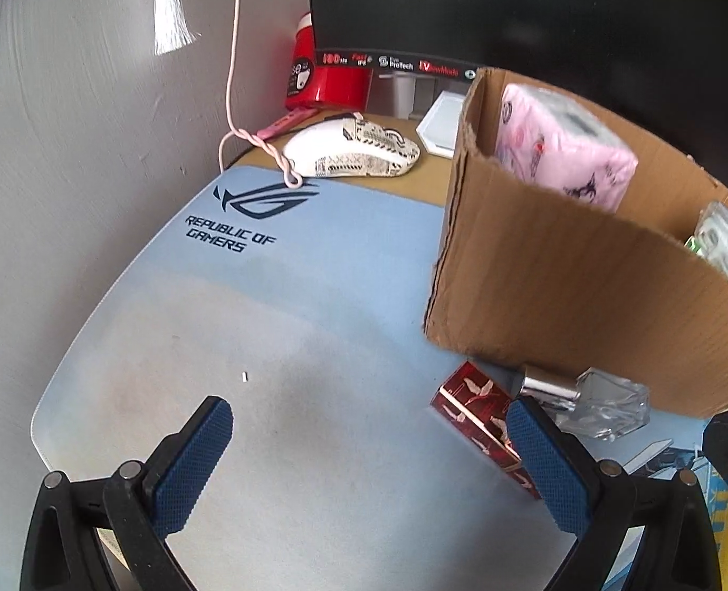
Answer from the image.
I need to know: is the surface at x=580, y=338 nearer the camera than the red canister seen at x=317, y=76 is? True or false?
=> true
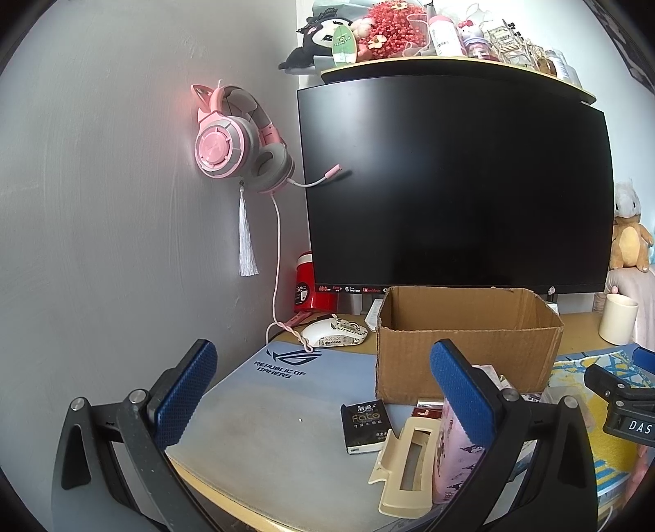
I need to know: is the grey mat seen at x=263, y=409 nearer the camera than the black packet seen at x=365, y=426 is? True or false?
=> false
